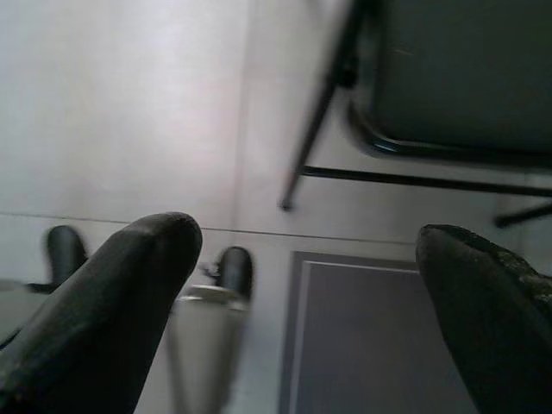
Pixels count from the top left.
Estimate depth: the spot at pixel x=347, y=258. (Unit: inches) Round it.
25 in

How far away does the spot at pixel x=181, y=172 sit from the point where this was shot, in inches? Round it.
25 in

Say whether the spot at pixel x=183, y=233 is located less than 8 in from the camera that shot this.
yep

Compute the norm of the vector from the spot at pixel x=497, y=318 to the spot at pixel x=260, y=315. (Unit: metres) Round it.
0.61 m

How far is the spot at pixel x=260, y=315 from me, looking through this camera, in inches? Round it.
25 in

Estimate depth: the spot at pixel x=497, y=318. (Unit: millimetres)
68 mm

